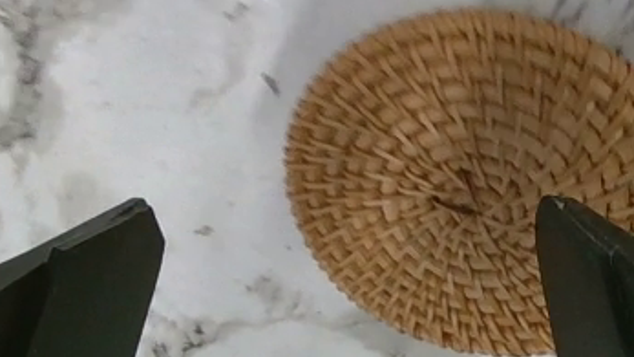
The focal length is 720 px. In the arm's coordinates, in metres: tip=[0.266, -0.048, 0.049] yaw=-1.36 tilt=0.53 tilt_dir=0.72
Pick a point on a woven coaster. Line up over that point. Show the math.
Woven coaster: pixel (430, 141)
Where the gripper would land: (380, 159)
Gap right in the picture ≈ 0.011 m
Gap up in the picture ≈ 0.006 m
Picture right, in the arm's axes = (cos(yaw), sin(yaw)) = (cos(-1.36), sin(-1.36)) = (0.209, -0.978)
Picture up, in the arm's axes = (-sin(yaw), cos(yaw)) = (0.978, 0.209)
Move = gap right · picture right + gap up · picture up = 0.011 · (0.209, -0.978) + 0.006 · (0.978, 0.209) = (0.008, -0.010) m
Goal = tip + move = (0.266, -0.048) + (0.008, -0.010) = (0.274, -0.058) m
Distance to move = √(0.008² + (-0.010)²) = 0.013 m
Lined up before the move (within 0.02 m)? 0.013 < 0.02, so yes
